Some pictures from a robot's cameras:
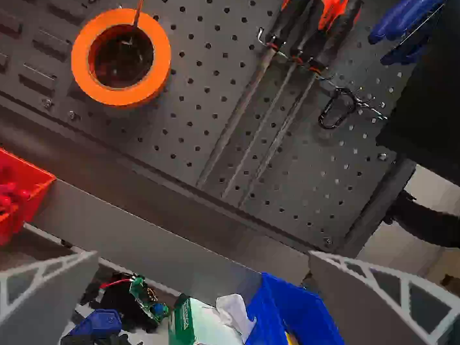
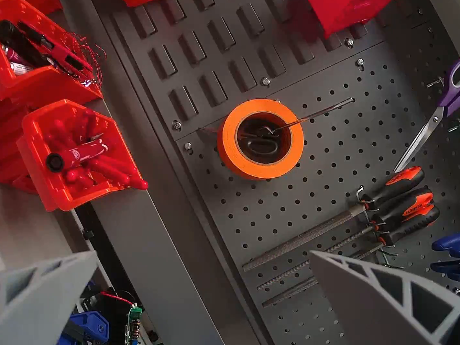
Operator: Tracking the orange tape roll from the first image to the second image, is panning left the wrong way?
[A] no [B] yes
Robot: [B] yes
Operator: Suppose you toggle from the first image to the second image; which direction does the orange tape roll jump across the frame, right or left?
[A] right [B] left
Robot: [A] right
